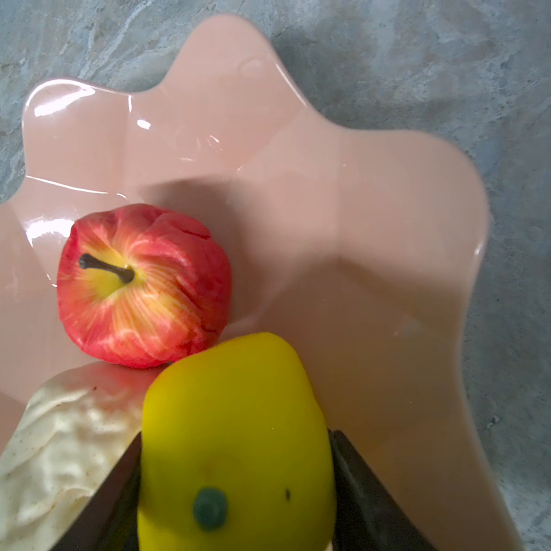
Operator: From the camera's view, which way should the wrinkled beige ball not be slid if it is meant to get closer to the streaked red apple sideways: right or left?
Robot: left
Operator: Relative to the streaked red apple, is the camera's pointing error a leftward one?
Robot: no
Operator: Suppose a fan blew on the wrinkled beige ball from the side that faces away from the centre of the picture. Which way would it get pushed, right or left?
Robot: right
